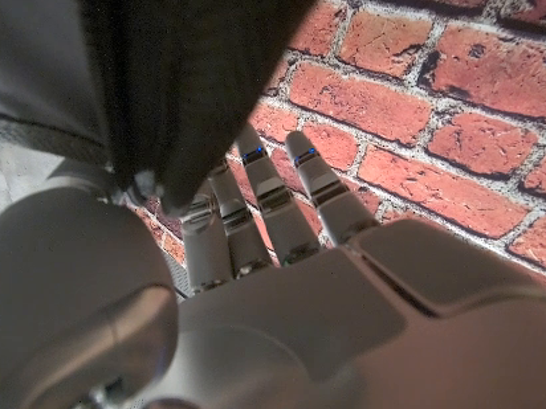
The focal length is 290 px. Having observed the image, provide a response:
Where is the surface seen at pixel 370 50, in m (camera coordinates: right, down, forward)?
(0.114, -0.174, 0.390)

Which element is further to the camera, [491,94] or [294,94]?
[294,94]

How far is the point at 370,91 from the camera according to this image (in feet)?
1.339

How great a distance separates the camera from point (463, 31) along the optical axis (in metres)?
0.347

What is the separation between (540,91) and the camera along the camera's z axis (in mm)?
342

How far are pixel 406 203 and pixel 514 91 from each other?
0.515 ft

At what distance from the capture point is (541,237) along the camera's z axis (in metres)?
0.398

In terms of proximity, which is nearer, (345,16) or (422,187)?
(345,16)

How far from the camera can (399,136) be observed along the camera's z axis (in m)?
0.418

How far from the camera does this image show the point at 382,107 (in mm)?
410

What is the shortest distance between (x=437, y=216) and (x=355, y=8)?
0.875 feet

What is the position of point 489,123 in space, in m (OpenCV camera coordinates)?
(0.228, -0.081, 0.371)

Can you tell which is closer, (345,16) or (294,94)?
(345,16)

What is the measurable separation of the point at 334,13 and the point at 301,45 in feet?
0.174

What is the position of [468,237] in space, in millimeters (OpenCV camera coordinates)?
(243, 39, 435)

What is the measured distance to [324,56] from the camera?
416mm

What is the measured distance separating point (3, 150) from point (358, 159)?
95.2 centimetres

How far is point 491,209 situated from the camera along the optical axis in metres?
0.408

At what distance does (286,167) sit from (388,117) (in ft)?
0.559

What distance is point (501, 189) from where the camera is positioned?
1.293 ft

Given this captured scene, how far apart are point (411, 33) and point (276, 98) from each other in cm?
18.5
